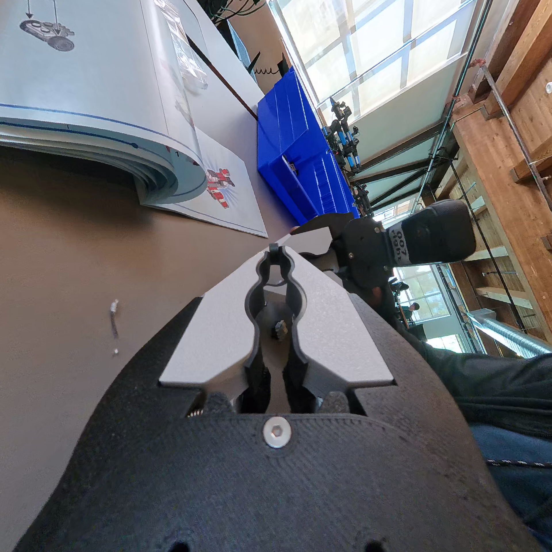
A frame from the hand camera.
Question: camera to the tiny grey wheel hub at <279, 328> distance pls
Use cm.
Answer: 26.2 centimeters.

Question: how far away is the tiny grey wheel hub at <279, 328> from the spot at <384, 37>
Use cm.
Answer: 409.3 centimeters.

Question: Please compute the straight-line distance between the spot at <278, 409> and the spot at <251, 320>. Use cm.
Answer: 18.7 centimeters.

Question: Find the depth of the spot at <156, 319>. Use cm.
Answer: 15.2 centimeters.

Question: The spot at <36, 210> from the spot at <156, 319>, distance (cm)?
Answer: 8.2 centimeters.

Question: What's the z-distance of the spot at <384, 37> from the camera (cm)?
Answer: 279.7 centimeters.

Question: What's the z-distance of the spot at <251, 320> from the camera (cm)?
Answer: 8.5 centimeters.

